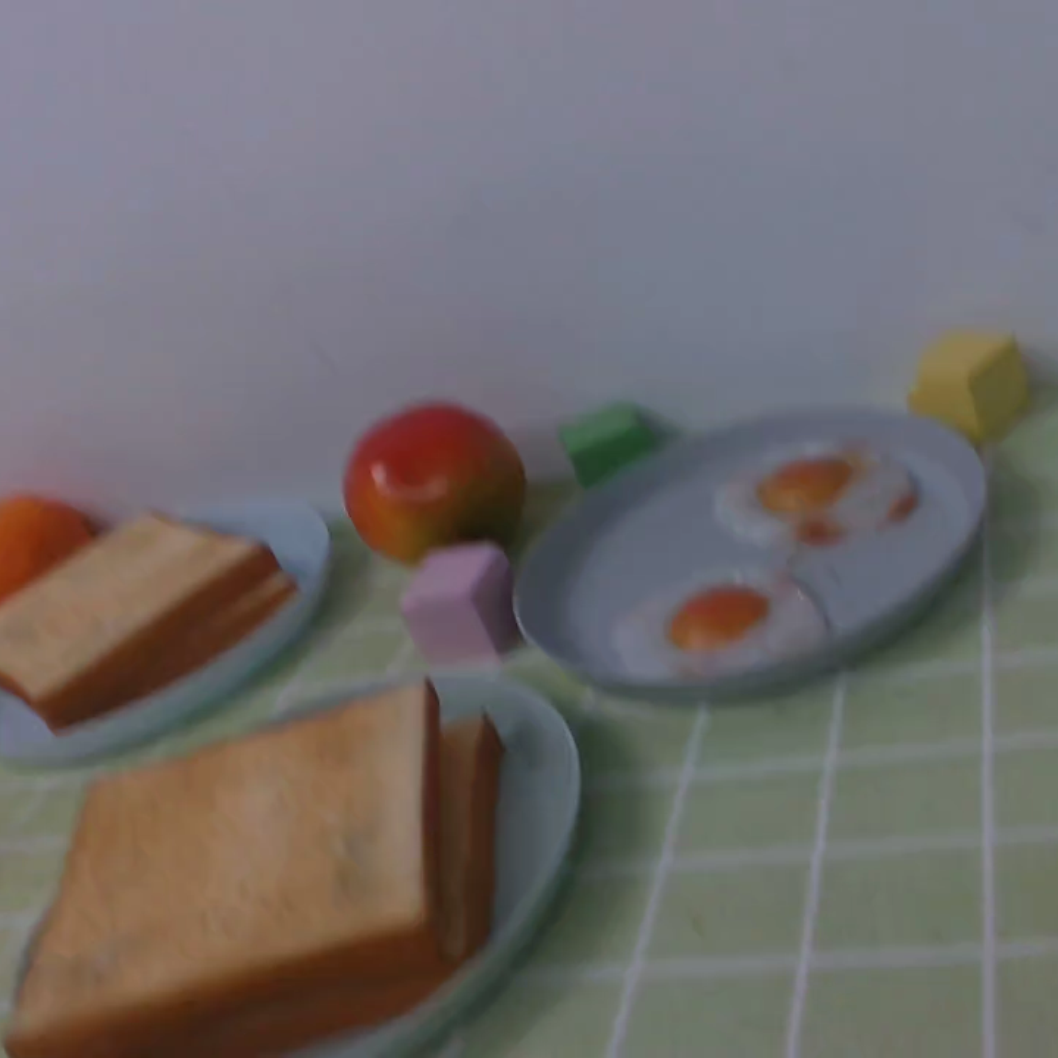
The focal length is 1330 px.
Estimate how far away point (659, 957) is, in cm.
36.8
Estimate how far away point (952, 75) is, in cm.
51.0
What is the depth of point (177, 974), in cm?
35.8
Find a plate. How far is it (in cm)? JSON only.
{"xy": [654, 538], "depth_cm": 55.9}
